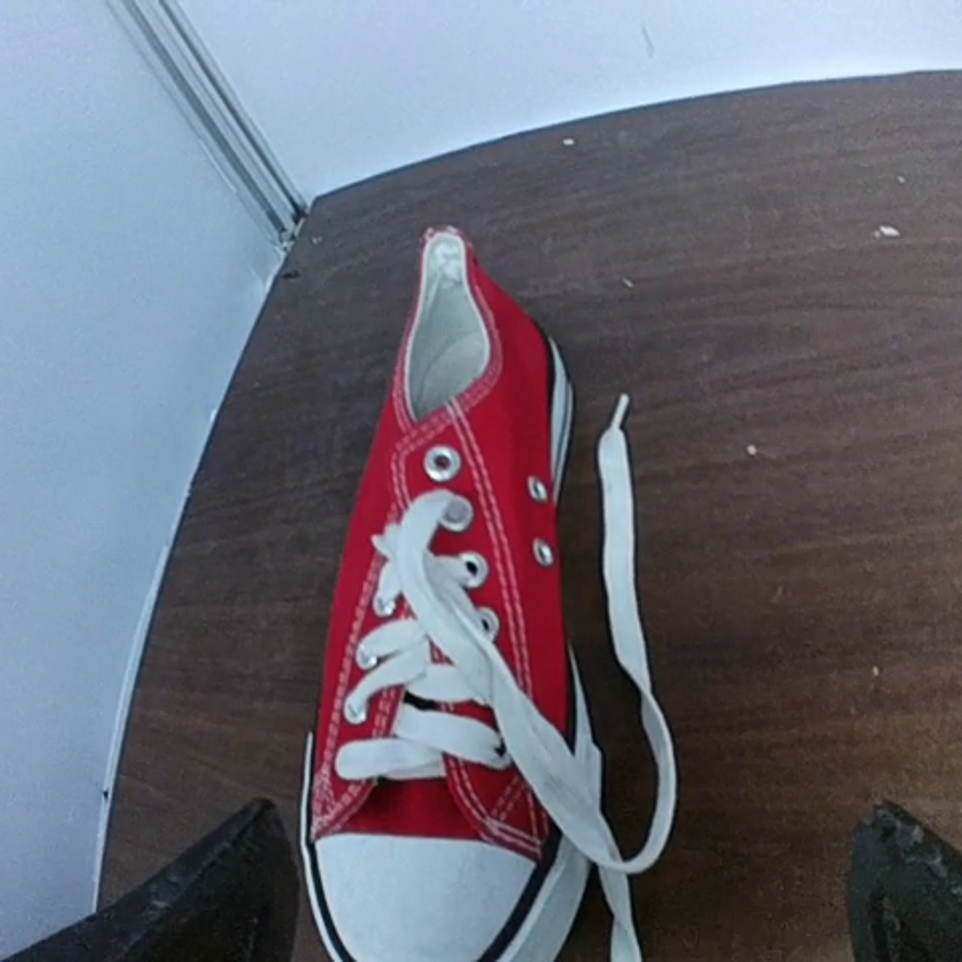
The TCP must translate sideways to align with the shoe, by 0.028 m to the left.
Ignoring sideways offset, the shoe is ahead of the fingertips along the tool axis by 0.041 m.
